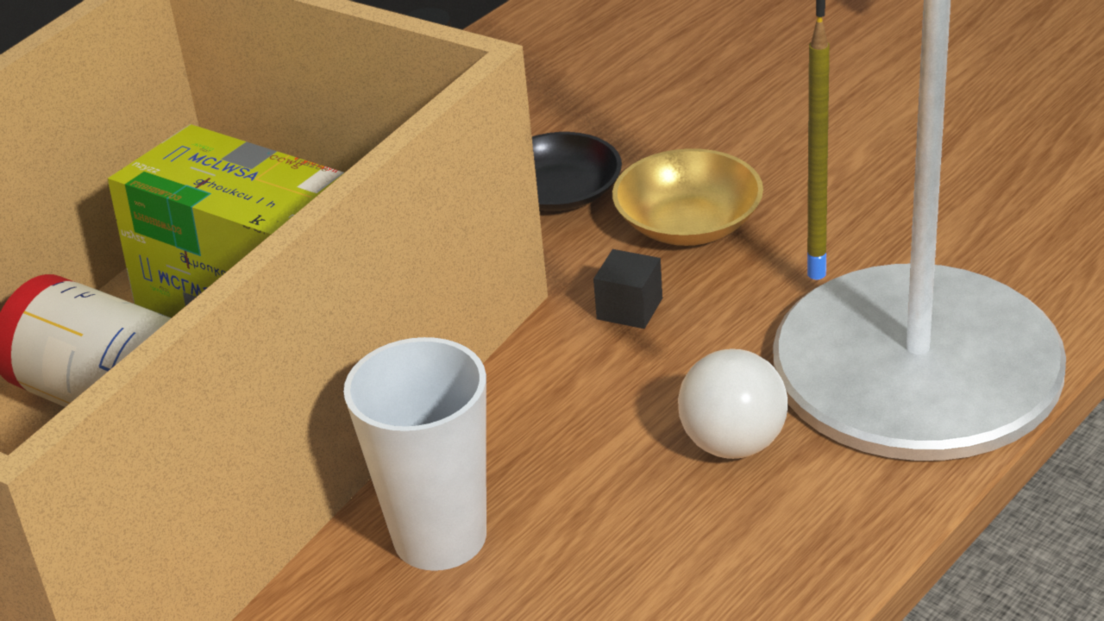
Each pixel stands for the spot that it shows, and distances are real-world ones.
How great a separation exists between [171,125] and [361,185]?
287mm

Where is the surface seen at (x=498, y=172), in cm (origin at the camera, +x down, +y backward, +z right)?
(-7.5, -101.2, -2.9)

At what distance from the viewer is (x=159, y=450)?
831 millimetres

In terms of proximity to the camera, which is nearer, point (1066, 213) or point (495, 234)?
point (495, 234)

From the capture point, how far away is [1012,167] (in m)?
1.166

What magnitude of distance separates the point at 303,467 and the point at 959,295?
382 millimetres

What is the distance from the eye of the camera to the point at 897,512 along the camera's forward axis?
93.9 centimetres

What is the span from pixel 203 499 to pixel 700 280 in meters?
0.357

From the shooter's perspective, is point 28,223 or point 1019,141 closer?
point 28,223

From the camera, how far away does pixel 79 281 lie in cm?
111.9

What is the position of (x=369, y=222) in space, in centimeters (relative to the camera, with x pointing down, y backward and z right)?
(-4.3, -92.0, -9.0)

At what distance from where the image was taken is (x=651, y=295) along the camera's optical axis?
1.069 m

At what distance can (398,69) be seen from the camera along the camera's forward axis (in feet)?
3.411

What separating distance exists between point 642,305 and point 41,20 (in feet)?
1.940

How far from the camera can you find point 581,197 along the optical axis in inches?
45.09

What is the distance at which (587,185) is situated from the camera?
1.180m

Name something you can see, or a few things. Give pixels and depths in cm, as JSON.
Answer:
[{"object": "ball", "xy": [732, 404], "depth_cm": 94.2}, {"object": "cup", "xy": [429, 458], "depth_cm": 87.5}]

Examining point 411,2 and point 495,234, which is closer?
point 495,234
